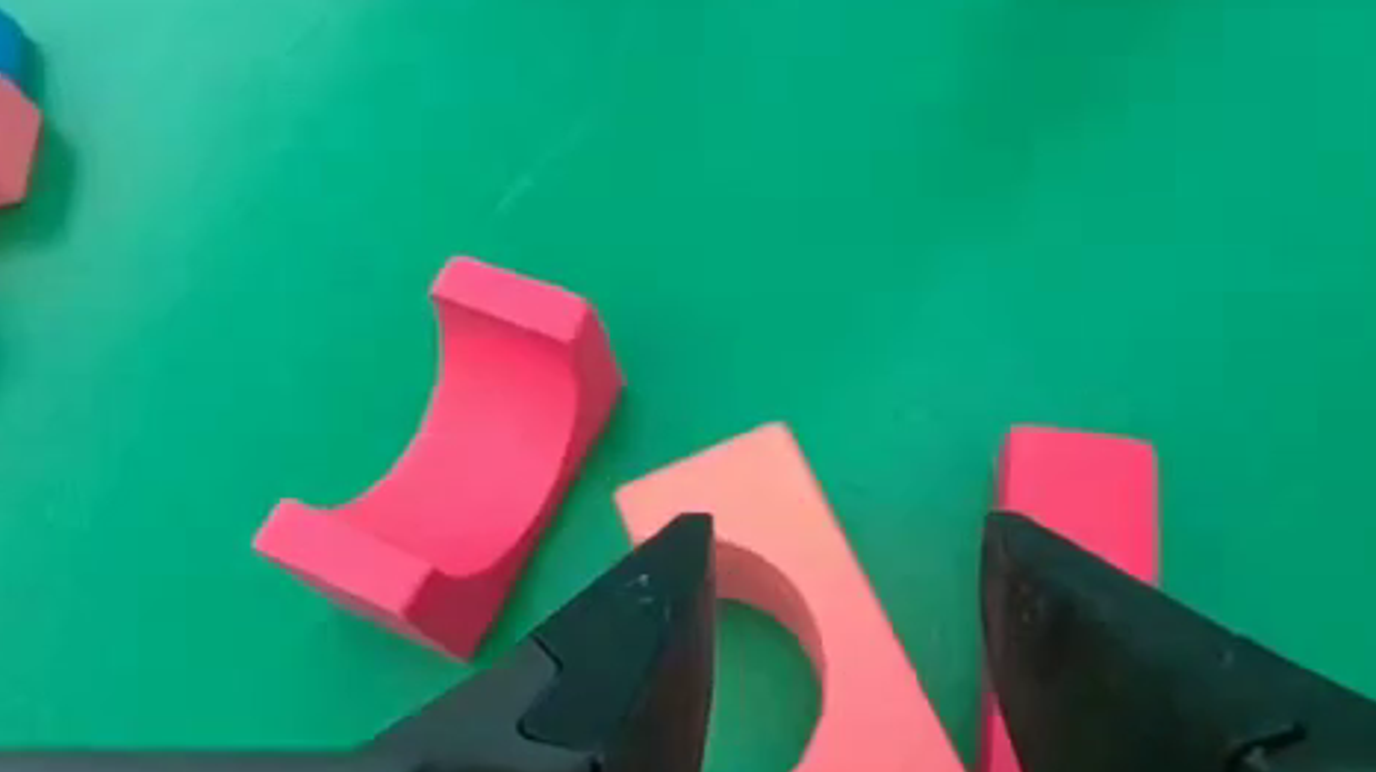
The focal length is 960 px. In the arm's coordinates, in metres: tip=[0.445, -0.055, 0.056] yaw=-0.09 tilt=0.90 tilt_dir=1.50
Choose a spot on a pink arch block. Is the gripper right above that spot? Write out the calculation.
Pink arch block: pixel (864, 685)
Spot straight below the gripper: (835, 653)
Error right in the picture ≈ 0.003 m
Error up in the picture ≈ -0.005 m
Picture right, in the arm's axes = (cos(yaw), sin(yaw)) = (cos(-0.09), sin(-0.09)) = (0.996, -0.090)
Picture up, in the arm's axes = (-sin(yaw), cos(yaw)) = (0.090, 0.996)
Move = error right × picture right + error up × picture up = 0.003 × (0.996, -0.090) + (-0.005) × (0.090, 0.996) = (0.003, -0.005) m
Goal = tip + move = (0.445, -0.055) + (0.003, -0.005) = (0.448, -0.060) m
Distance to move = √(0.003² + (-0.005)²) = 0.006 m
Lined up (within 0.02 m)? 0.006 < 0.02, so yes
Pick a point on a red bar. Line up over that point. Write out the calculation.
Red bar: pixel (1076, 505)
Spot straight below the gripper: (835, 653)
Error right in the picture ≈ 0.039 m
Error up in the picture ≈ 0.025 m
Picture right, in the arm's axes = (cos(yaw), sin(yaw)) = (cos(-0.09), sin(-0.09)) = (0.996, -0.090)
Picture up, in the arm's axes = (-sin(yaw), cos(yaw)) = (0.090, 0.996)
Move = error right × picture right + error up × picture up = 0.039 × (0.996, -0.090) + 0.025 × (0.090, 0.996) = (0.041, 0.021) m
Goal = tip + move = (0.445, -0.055) + (0.041, 0.021) = (0.486, -0.034) m
Distance to move = √(0.041² + 0.021²) = 0.046 m
Lined up before the move (within 0.02 m)? 0.046 ≥ 0.02, so no
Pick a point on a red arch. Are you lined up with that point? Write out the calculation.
Red arch: pixel (443, 458)
Spot straight below the gripper: (835, 653)
Error right in the picture ≈ -0.068 m
Error up in the picture ≈ 0.040 m
Picture right, in the arm's axes = (cos(yaw), sin(yaw)) = (cos(-0.09), sin(-0.09)) = (0.996, -0.090)
Picture up, in the arm's axes = (-sin(yaw), cos(yaw)) = (0.090, 0.996)
Move = error right × picture right + error up × picture up = -0.068 × (0.996, -0.090) + 0.040 × (0.090, 0.996) = (-0.064, 0.046) m
Goal = tip + move = (0.445, -0.055) + (-0.064, 0.046) = (0.381, -0.009) m
Distance to move = √((-0.064)² + 0.046²) = 0.079 m
Lined up (within 0.02 m)? 0.079 ≥ 0.02, so no
